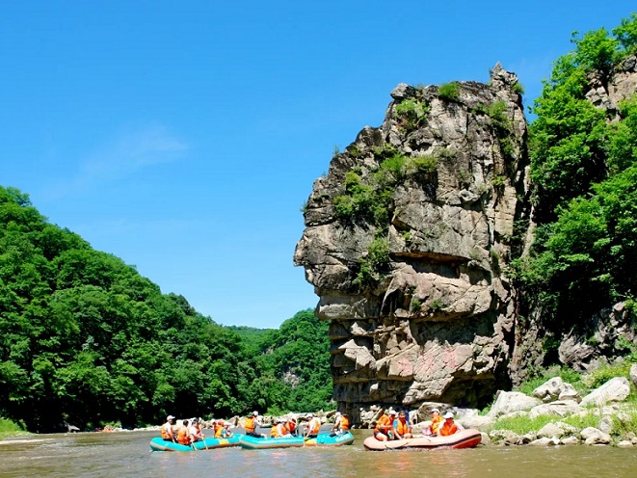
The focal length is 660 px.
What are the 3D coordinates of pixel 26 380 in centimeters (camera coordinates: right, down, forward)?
(-1666, 806, 3790)

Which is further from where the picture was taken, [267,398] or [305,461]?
[267,398]

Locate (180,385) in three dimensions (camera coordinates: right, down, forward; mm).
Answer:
(-11925, 12731, 57252)

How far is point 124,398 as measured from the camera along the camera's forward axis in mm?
47442

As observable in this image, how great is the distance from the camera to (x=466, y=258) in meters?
30.8

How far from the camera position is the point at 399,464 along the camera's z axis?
16.7 meters

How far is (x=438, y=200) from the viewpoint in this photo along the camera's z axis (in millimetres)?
31792

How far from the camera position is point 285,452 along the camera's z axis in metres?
22.3

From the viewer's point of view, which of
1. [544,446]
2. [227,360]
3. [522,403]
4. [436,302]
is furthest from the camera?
[227,360]

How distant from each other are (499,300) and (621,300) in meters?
5.70

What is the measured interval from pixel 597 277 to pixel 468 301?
5666 mm

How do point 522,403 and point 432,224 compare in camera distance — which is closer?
point 522,403

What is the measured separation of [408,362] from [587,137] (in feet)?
47.3

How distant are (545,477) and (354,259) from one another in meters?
19.9

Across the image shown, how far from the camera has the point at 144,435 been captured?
40100mm

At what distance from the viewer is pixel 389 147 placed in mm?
33815

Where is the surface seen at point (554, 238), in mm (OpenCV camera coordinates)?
(10523, -22, 29146)

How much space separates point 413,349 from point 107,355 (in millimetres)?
27792

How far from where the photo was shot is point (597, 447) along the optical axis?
17.0 metres

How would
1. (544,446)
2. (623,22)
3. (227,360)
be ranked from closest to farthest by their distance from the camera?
(544,446)
(623,22)
(227,360)

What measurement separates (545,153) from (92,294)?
3419 centimetres

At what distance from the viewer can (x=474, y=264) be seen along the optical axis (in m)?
30.7

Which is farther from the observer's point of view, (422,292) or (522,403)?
(422,292)
